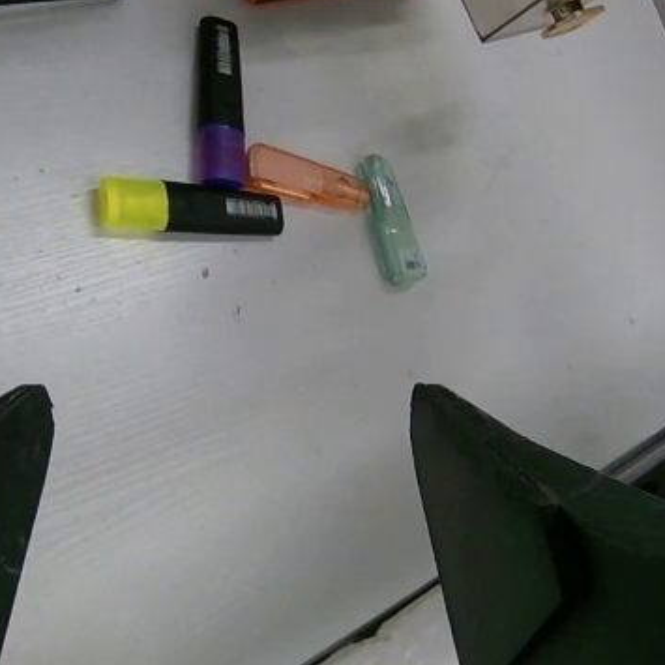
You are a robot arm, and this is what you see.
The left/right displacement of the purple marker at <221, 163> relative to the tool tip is 1.1 centimetres left.
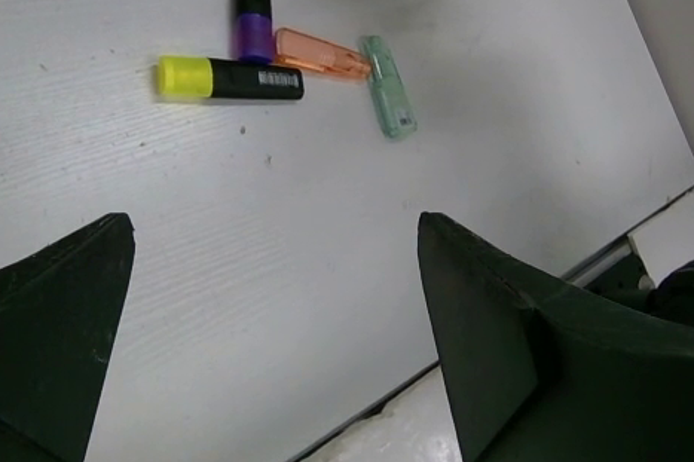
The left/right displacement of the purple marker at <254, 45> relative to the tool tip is 2.0 centimetres left.
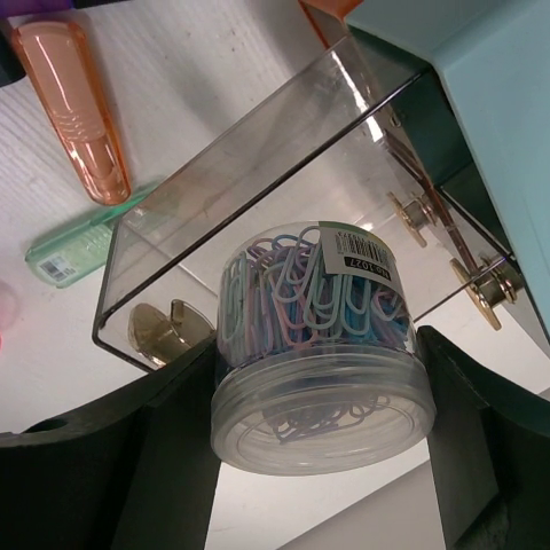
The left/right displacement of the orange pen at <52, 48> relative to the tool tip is 11.5 centimetres left.
